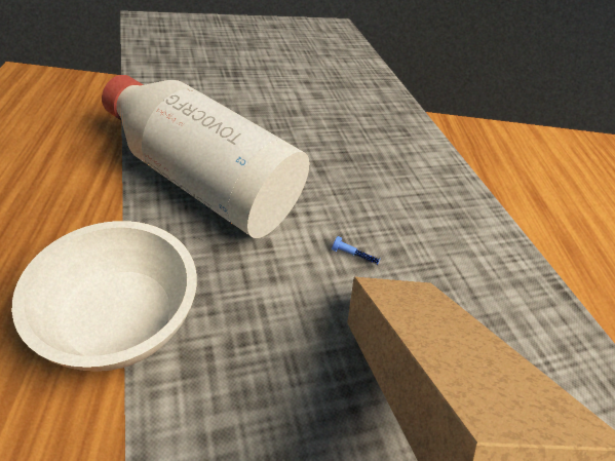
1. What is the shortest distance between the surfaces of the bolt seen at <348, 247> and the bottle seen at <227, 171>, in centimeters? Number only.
3.6
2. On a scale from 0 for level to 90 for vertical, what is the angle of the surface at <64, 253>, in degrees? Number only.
76
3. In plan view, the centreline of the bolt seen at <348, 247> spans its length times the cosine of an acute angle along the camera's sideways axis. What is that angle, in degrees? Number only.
23
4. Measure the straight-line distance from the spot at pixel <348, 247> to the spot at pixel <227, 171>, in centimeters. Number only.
9.0
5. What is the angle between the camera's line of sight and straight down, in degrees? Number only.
42
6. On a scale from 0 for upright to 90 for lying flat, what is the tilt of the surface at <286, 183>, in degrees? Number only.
0
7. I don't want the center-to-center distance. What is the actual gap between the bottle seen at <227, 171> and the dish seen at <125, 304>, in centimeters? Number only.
3.5
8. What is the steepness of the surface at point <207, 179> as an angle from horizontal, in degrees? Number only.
70
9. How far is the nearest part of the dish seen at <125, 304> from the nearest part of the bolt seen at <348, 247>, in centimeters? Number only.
9.2
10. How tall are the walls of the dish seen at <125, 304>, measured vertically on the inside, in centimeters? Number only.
2.6
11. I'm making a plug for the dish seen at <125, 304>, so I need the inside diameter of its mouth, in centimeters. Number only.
7.0
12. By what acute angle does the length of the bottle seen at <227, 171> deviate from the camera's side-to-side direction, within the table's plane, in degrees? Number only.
35
